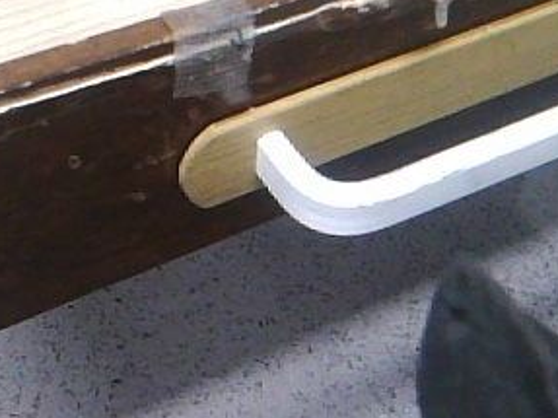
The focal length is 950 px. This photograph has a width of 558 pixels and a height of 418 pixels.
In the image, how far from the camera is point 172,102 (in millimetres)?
215

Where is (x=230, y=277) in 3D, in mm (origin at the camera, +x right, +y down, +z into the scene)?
(-20, 28, 400)

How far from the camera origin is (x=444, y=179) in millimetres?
230

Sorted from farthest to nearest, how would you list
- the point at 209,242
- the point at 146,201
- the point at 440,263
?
the point at 440,263, the point at 209,242, the point at 146,201

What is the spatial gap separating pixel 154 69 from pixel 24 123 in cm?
3.1

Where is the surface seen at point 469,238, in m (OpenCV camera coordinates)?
(0.079, 0.012, 0.419)

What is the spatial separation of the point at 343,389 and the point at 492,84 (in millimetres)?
150

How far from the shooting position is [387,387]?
37.1cm

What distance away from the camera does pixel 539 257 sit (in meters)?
0.414

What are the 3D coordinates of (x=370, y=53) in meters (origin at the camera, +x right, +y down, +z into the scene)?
(0.022, -0.038, 0.234)

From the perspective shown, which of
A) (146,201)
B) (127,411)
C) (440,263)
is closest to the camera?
(146,201)

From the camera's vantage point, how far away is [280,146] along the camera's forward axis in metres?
0.235

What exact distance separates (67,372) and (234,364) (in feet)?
0.211

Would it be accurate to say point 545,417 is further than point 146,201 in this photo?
No

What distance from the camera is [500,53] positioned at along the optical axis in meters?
0.254

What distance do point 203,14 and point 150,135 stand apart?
0.102 feet

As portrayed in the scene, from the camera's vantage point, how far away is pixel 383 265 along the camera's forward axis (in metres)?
0.407

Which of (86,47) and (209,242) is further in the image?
(209,242)

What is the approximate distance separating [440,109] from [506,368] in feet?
0.550

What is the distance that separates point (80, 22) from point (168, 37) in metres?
0.122

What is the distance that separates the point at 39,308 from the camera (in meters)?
0.246

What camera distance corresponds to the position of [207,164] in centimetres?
23.3

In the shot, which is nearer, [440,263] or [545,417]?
[545,417]
